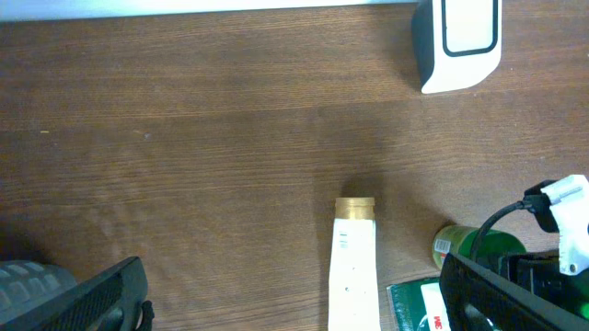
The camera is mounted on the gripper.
The sideways correction needed to align the end effector with the white barcode scanner is 19 centimetres to the right.
The distance from the camera to the white barcode scanner comes out to 36 centimetres.
